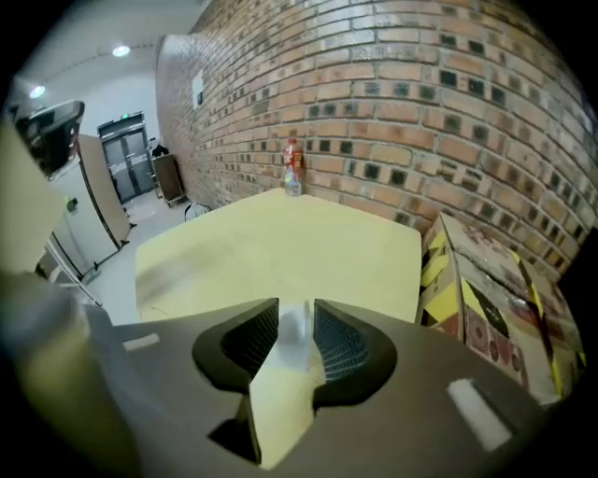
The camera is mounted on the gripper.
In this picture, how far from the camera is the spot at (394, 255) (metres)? 0.27
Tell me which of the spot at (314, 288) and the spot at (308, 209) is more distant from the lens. spot at (308, 209)
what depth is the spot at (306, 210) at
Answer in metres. 0.44
